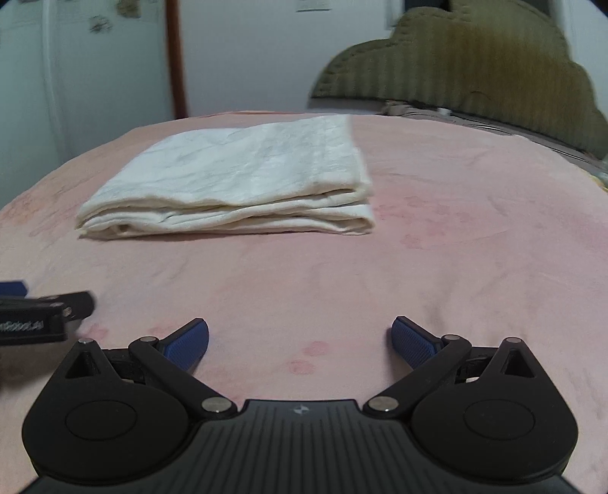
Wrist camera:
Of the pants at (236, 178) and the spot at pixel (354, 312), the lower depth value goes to the spot at pixel (354, 312).
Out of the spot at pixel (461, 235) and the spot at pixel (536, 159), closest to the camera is the spot at pixel (461, 235).
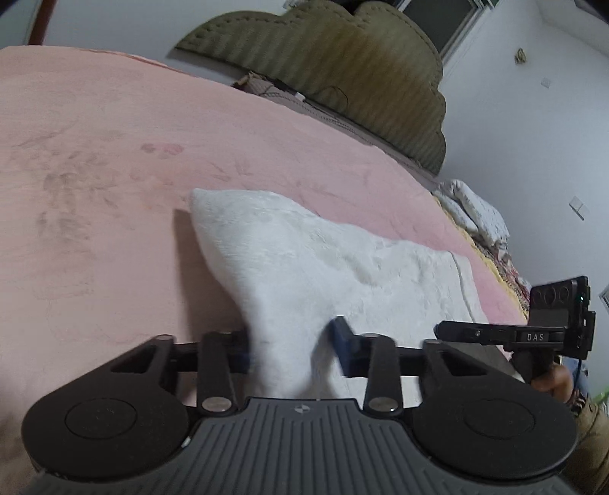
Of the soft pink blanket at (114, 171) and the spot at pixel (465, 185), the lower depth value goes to the soft pink blanket at (114, 171).
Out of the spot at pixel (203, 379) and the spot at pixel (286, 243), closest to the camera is the spot at pixel (203, 379).
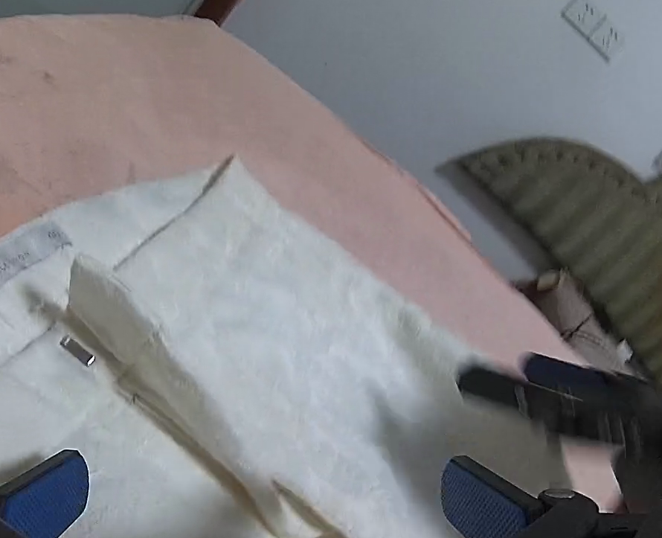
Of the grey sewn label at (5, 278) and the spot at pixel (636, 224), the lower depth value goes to the grey sewn label at (5, 278).
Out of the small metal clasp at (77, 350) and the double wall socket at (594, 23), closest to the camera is the small metal clasp.
